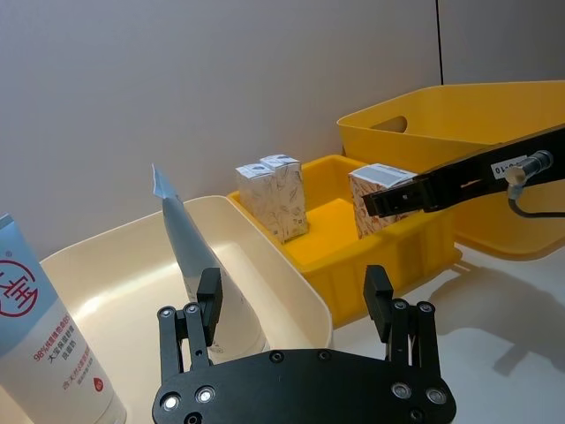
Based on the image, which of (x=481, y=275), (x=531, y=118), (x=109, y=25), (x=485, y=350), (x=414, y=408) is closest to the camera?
(x=414, y=408)

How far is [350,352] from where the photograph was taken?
0.281 m

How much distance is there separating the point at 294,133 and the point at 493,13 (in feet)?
1.315

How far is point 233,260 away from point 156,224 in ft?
0.372

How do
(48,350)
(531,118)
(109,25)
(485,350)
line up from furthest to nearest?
(531,118) → (109,25) → (485,350) → (48,350)

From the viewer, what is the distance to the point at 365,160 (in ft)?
1.513

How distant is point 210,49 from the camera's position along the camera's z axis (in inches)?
16.78

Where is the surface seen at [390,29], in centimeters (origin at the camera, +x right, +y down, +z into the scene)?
(16.1, -27.1, 50.8)

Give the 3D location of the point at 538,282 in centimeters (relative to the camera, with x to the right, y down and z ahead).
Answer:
(22.1, 5.9, 29.6)

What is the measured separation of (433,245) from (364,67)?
0.311m

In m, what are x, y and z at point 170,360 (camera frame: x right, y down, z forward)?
(-0.044, 0.059, 0.138)

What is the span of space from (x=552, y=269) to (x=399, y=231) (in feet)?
0.477

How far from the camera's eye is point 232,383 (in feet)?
0.381

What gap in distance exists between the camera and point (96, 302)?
43.6 cm

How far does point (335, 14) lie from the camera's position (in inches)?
18.51

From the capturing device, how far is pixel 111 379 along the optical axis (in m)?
0.316

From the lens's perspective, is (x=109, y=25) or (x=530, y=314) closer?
(x=530, y=314)

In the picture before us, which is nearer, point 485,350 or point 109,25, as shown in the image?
point 485,350

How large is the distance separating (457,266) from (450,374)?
125 millimetres

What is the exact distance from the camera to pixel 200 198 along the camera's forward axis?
46.7cm

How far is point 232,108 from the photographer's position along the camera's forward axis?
458 millimetres

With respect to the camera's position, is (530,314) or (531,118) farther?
(531,118)

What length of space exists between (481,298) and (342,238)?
0.568 ft
